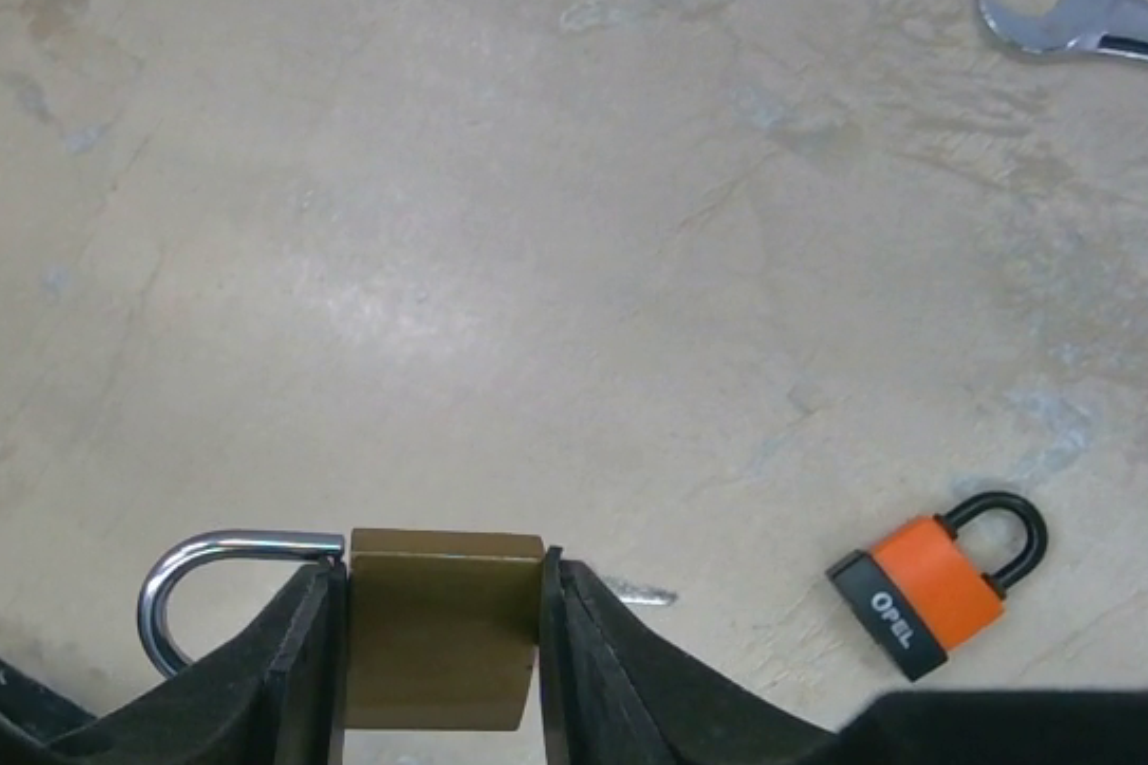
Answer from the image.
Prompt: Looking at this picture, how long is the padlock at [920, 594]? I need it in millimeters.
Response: About 74 mm

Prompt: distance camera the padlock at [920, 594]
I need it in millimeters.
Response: About 319 mm

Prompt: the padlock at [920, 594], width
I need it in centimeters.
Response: About 4.2 cm

